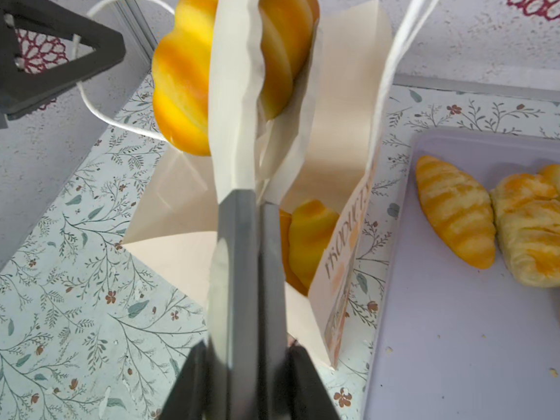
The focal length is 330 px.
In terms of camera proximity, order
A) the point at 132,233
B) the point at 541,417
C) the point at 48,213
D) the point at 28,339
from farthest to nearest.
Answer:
the point at 48,213 > the point at 28,339 > the point at 541,417 > the point at 132,233

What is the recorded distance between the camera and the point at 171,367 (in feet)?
1.34

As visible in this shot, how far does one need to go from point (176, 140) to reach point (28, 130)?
0.62 metres

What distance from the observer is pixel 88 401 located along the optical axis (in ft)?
1.34

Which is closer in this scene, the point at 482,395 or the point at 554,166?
the point at 482,395

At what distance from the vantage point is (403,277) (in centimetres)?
40.3

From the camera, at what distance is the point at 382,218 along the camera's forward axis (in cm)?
44.3

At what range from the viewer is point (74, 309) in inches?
18.42

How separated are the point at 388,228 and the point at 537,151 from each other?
0.679 feet

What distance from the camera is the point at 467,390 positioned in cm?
34.9

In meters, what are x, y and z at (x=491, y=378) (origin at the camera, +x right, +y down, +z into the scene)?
(0.199, 0.148, 0.350)

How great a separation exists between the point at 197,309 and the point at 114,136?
0.39 metres

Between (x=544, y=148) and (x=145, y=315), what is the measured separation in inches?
21.80

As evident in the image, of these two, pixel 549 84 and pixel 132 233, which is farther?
pixel 549 84

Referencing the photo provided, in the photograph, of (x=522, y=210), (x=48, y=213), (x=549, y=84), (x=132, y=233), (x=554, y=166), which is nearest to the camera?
(x=132, y=233)

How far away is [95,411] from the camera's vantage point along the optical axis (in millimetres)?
403

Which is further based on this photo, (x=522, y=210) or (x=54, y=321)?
(x=54, y=321)

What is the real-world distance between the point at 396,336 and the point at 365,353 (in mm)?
37

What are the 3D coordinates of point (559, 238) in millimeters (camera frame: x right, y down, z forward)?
(267, 23, 348)

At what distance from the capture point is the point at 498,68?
507mm

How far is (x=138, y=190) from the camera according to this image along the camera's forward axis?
54.5 centimetres

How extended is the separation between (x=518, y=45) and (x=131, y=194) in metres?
0.62

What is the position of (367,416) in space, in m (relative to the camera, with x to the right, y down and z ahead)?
(0.083, 0.188, 0.353)
